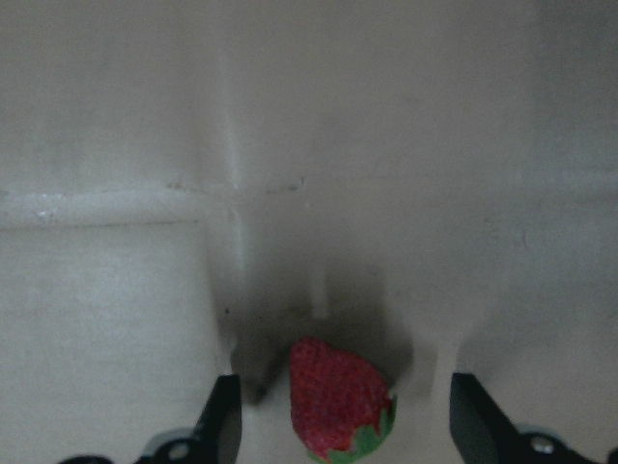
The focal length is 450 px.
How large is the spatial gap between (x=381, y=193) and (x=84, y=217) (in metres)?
0.090

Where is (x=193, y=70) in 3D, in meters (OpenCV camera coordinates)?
(-0.033, -0.046, 0.126)

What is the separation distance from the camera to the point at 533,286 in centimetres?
14.7

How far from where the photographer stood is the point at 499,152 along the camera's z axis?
13.6 cm

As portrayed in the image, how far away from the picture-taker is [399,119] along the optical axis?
0.433 ft

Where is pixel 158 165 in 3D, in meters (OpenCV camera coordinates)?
(-0.045, -0.020, 0.132)

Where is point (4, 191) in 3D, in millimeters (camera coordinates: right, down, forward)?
(-91, -12, 132)

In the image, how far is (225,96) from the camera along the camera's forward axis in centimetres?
12.8

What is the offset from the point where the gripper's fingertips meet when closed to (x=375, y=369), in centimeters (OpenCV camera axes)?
(0.8, -1.6, -2.3)

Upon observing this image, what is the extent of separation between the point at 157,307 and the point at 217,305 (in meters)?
0.019

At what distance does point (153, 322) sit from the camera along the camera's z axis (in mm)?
145

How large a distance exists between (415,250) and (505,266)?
30 mm

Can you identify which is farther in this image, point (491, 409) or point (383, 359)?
point (383, 359)

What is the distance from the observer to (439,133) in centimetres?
13.4

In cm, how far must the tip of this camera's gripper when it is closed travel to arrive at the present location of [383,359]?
2.2

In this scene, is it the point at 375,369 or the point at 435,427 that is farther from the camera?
the point at 435,427

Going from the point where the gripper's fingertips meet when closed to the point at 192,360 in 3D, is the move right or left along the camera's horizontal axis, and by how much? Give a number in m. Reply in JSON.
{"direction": "left", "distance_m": 0.051}

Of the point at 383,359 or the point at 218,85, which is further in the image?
the point at 383,359

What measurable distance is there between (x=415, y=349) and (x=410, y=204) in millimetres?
50

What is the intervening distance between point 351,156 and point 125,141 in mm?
67

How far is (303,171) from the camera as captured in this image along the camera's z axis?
0.135m

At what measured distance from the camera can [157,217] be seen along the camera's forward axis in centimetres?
13.6

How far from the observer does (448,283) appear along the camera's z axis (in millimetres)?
146

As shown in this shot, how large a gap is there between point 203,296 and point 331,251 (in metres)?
0.043
